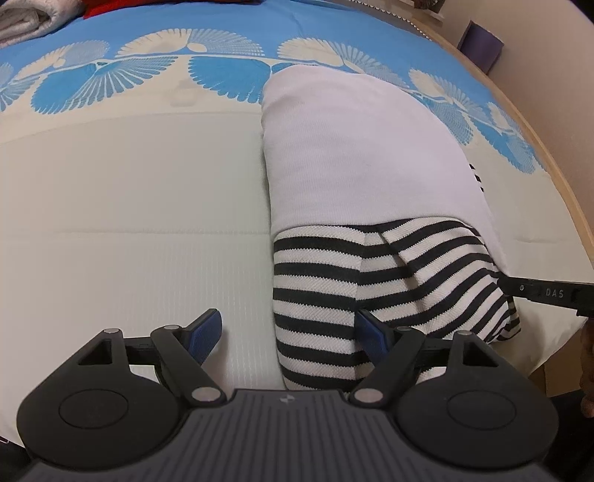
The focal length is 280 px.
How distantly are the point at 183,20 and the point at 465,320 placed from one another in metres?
0.740

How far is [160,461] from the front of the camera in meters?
0.037

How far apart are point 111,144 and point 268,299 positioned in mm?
242

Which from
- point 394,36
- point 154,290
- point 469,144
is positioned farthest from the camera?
point 394,36

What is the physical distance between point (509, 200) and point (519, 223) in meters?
0.046

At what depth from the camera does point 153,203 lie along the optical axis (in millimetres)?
222

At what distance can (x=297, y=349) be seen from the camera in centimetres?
16.2

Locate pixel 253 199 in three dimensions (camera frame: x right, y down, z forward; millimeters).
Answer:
(-33, -45, 248)

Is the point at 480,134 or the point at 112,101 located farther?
the point at 480,134

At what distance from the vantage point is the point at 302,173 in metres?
0.188

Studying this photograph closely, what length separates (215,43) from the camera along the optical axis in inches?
15.81

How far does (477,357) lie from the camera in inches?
2.97

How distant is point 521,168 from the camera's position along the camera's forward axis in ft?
1.534

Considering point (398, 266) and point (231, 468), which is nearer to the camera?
point (231, 468)

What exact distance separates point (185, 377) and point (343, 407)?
4.3 cm

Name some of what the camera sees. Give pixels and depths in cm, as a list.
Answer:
- bed (130, 223): 20.9 cm
- striped garment (323, 297): 16.0 cm

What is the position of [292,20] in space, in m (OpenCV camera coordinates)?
(0.004, -0.594, 0.543)

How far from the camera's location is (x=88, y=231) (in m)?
0.197
